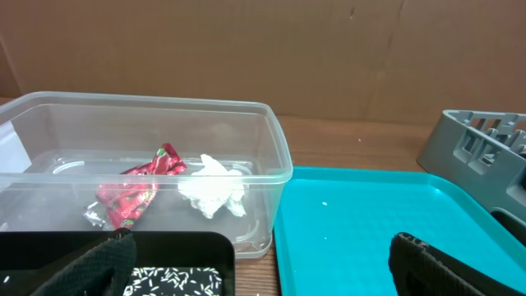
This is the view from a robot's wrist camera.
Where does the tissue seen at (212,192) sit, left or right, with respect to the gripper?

Left, as far as I can tell.

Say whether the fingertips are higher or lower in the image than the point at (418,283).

In the image, the fingertips appear higher than the point at (418,283).

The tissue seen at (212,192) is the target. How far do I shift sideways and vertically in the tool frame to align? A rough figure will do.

It's 0.04m left and 0.07m down in the gripper's frame.

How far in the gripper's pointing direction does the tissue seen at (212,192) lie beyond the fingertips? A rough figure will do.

0.12m or so.

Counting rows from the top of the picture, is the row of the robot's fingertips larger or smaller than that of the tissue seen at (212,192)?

The row number is larger for the robot's fingertips.

